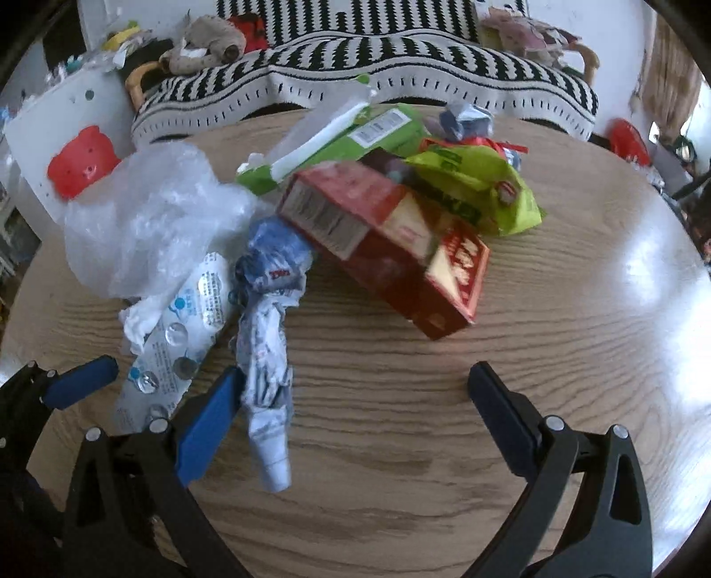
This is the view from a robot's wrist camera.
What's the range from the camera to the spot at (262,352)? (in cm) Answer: 9.7 cm
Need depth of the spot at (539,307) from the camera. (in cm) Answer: 12.9 cm
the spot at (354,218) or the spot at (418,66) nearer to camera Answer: The spot at (354,218)
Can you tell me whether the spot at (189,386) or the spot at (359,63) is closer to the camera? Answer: The spot at (189,386)
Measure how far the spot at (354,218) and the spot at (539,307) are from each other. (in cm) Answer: 11.3 cm
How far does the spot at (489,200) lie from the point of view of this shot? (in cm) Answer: 11.8 cm
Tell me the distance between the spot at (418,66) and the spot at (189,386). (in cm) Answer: 80.3 cm
